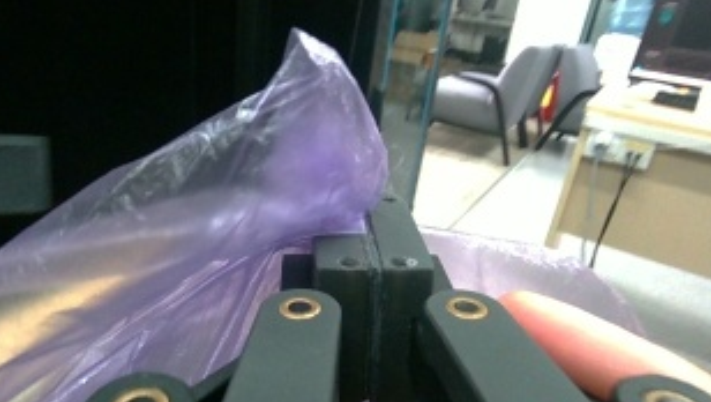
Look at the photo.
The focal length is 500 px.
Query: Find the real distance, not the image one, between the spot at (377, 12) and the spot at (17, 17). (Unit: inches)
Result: 36.0 in.
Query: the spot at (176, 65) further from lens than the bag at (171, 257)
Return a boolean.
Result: True
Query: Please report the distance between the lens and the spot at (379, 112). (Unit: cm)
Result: 164.8 cm.
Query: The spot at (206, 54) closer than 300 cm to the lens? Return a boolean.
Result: True
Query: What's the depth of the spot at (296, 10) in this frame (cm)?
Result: 143.9 cm.
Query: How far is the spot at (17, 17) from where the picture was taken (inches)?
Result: 38.7 in.
